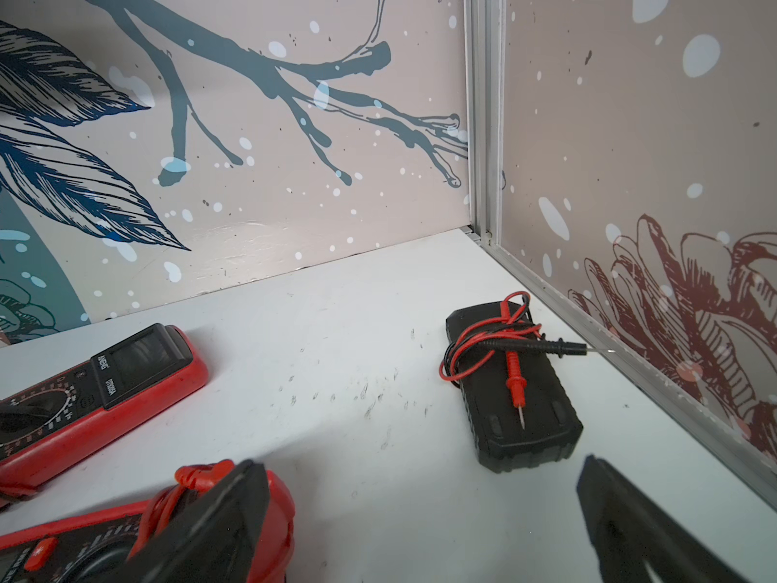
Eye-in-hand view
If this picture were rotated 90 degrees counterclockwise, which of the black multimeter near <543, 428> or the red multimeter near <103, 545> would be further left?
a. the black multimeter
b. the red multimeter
a

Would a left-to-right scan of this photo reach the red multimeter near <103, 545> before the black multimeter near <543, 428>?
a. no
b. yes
b

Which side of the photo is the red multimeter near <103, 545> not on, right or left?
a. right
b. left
a

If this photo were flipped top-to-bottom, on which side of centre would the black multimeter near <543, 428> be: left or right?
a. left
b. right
b

